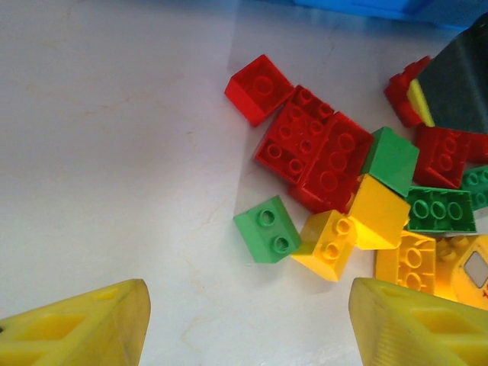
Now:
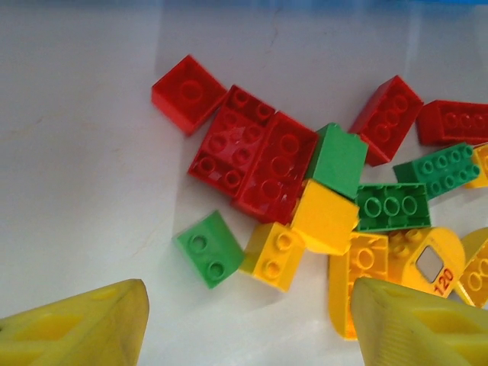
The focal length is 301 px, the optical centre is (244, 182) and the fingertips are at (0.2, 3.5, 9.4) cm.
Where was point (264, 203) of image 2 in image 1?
[323, 192]
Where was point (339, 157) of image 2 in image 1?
[393, 157]
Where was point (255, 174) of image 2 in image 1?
[315, 165]
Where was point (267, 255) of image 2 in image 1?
[326, 238]
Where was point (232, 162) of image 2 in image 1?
[296, 152]
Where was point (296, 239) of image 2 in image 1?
[353, 227]
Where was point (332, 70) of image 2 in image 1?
[382, 84]
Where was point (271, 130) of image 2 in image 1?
[330, 127]
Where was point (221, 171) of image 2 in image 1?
[285, 158]
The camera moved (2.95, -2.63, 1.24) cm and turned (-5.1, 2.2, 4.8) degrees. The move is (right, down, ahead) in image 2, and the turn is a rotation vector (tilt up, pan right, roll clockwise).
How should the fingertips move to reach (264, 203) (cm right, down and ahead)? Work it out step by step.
Same point in image 1: (323, 192)
Lens distortion: small
Without the rotation = (323, 192) rotated by (5.1, -2.2, -4.8) degrees = (310, 159)
Shift in x = 310 − 264 = 46 px
Pixels from centre = 310 − 244 = 66 px
Depth = (focal length × move right − pixels from centre × move ahead) ÷ shift = (301 × 2.95 − 66 × 1.24) ÷ 46 = (887.95 − 81.84) ÷ 46 = 806.11 ÷ 46 = 17.5 cm
Right of the camera = (x − centre x) × depth ÷ focal length = (264 − 244) × 17.5 ÷ 301 = 1.2 cm
Down from the camera = (y − centre y) × depth ÷ focal length = (203 − 182) × 17.5 ÷ 301 = 1.2 cm
Offset = (right, down, depth) − fingertips = (1.2, 1.2, 17.5) − (0.2, 3.5, 9.4) = (1.0, -2.3, 8.1) cm
Between the fingers? no
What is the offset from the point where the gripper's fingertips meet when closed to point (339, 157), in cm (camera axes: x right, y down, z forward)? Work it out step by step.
Same point in image 1: (393, 157)
Lens distortion: small
Without the rotation = (393, 157) rotated by (5.1, -2.2, -4.8) degrees = (377, 119)
Shift in x = 377 − 339 = 38 px
Pixels from centre = 377 − 244 = 133 px
Depth = (focal length × move right − pixels from centre × move ahead) ÷ shift = (301 × 2.95 − 133 × 1.24) ÷ 38 = (887.95 − 164.92) ÷ 38 = 723.03 ÷ 38 = 19.0 cm
Right of the camera = (x − centre x) × depth ÷ focal length = (339 − 244) × 19.0 ÷ 301 = 6.0 cm
Down from the camera = (y − centre y) × depth ÷ focal length = (157 − 182) × 19.0 ÷ 301 = -1.6 cm
Offset = (right, down, depth) − fingertips = (6.0, -1.6, 19.0) − (0.2, 3.5, 9.4) = (5.8, -5.1, 9.6) cm
Between the fingers? no
